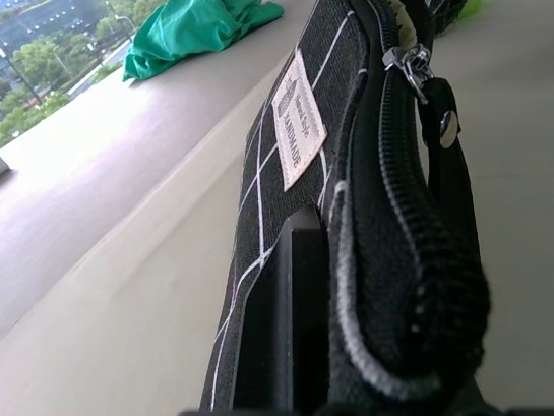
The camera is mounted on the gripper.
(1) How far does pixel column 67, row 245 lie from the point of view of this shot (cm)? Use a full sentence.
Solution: From where the picture was taken, pixel column 67, row 245 is about 25.0 cm away.
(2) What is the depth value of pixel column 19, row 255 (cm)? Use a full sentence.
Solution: Relative to the camera, pixel column 19, row 255 sits at a depth of 26.6 cm.
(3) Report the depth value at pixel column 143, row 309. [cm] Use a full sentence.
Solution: Pixel column 143, row 309 lies at roughly 17.7 cm from the camera.
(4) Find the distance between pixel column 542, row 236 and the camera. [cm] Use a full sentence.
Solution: Pixel column 542, row 236 has a depth from the camera of 12.9 cm.
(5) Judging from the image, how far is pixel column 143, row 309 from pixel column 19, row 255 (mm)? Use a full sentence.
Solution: Taking depth into account, pixel column 143, row 309 and pixel column 19, row 255 are 143 mm apart.
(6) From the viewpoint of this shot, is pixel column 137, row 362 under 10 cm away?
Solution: Nope.
